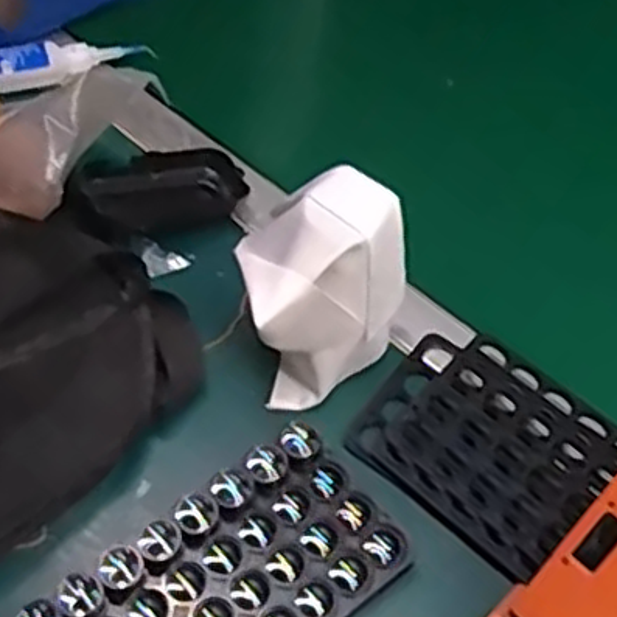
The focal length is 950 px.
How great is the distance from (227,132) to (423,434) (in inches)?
24.12

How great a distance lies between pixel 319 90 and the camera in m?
1.07

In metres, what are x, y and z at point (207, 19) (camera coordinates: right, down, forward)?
(-0.101, -0.287, 0.933)

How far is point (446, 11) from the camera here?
100.4 cm

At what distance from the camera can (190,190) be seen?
64.9 cm

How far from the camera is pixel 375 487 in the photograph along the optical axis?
0.53 metres

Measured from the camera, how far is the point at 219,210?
65.2 cm

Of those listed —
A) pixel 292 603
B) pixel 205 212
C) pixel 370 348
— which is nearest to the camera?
pixel 292 603

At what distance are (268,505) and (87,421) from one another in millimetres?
114

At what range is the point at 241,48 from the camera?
3.285 ft

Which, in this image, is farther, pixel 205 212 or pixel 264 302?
pixel 205 212

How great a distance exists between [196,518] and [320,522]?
0.07 meters

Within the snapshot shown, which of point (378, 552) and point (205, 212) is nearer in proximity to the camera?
point (378, 552)

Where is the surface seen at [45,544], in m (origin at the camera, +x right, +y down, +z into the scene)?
(-0.144, 0.129, 0.514)

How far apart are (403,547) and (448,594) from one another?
37 millimetres

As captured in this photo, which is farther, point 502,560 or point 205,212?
point 205,212

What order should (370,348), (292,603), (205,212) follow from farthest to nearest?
(205,212) > (370,348) > (292,603)

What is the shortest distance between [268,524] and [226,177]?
0.834ft

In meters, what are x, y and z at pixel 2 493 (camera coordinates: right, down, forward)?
(-0.169, 0.102, 0.515)

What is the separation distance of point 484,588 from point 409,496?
0.06 m

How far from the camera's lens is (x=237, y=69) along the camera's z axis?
40.16 inches

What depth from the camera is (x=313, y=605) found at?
1.584 feet

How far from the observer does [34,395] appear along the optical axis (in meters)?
0.53
